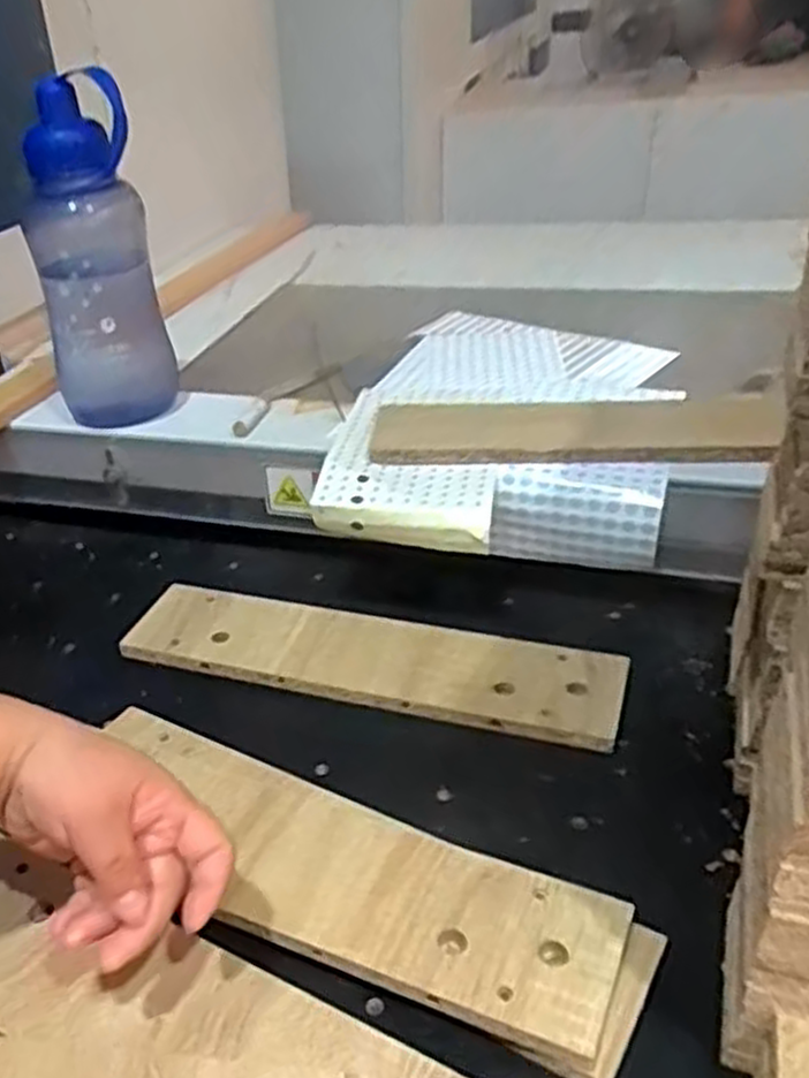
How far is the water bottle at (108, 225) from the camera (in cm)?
78.3
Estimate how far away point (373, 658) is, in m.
0.669
